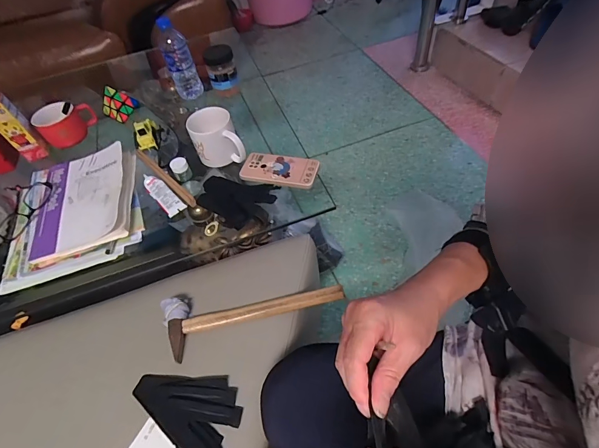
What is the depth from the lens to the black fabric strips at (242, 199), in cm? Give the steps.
Edge pixels: (203, 186), (277, 198)
True size across the view ≈ 14.2 cm
Size in the image = √((277 − 203)² + (198 − 186)²) = 75 px
Focal length ≈ 340 px
Distance from the camera = focal length × true size / size in the image = 340 × 14.2 / 75 = 64.4 cm
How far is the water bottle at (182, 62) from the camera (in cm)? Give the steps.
Edge pixels: (161, 16), (195, 99)
True size across the view ≈ 24.1 cm
Size in the image = √((195 − 161)² + (99 − 16)²) = 90 px
Distance from the camera = focal length × true size / size in the image = 340 × 24.1 / 90 = 91.0 cm
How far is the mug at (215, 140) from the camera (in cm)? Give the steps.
Edge pixels: (202, 108), (228, 165)
True size across the view ≈ 13.6 cm
Size in the image = √((228 − 202)² + (165 − 108)²) = 63 px
Distance from the camera = focal length × true size / size in the image = 340 × 13.6 / 63 = 73.4 cm
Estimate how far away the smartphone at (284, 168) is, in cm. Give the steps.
Edge pixels: (242, 165), (317, 174)
True size across the view ≈ 15.8 cm
Size in the image = √((317 − 242)² + (174 − 165)²) = 76 px
Distance from the camera = focal length × true size / size in the image = 340 × 15.8 / 76 = 70.7 cm
